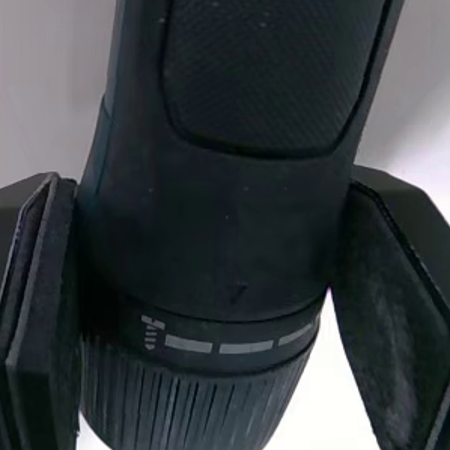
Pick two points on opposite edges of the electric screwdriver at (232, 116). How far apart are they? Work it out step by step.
Real span ≈ 3.2 cm
Edges: (108, 82), (355, 150)
Span in pixels = √((355 - 108)² + (150 - 82)²) = 256 px
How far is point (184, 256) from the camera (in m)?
0.074
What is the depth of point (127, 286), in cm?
7.8
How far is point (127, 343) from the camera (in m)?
0.083
